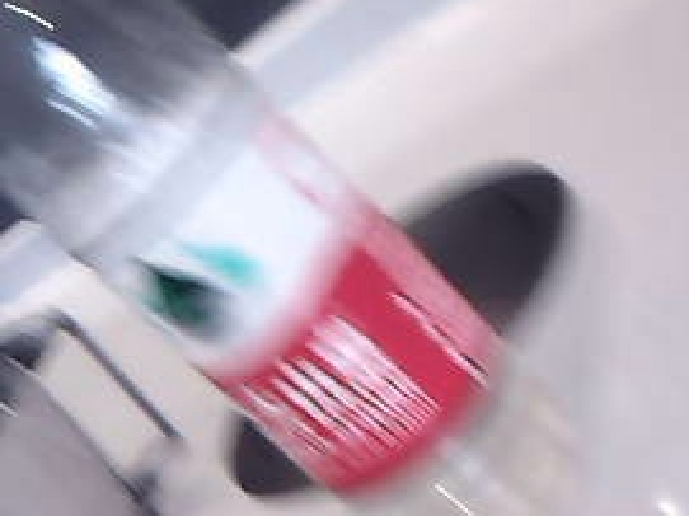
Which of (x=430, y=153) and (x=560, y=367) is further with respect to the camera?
(x=430, y=153)

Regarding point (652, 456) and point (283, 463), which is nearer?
point (652, 456)

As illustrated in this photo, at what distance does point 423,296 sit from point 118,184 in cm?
8.2

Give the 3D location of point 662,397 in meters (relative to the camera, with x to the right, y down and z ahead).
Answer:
(0.082, 0.037, 0.317)

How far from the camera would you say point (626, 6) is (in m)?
0.539

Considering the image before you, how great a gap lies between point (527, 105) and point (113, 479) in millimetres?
248

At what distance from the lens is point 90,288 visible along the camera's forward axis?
35.75 inches

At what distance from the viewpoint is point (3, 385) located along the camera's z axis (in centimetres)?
41.7

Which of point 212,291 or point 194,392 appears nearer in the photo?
point 212,291

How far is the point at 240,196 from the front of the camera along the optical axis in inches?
10.16

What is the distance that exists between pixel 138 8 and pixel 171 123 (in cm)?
2.8

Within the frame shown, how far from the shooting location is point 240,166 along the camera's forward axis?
0.844 feet

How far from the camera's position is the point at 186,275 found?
0.263 metres

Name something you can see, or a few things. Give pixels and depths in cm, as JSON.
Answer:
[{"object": "bottle", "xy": [240, 252], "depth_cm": 26.1}]

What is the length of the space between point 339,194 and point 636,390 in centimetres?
10.7

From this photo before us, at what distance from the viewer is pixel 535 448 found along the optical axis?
0.312 metres

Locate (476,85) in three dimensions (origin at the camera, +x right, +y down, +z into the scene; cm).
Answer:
(6.5, -8.6, 60.8)

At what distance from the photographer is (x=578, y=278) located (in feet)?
1.289
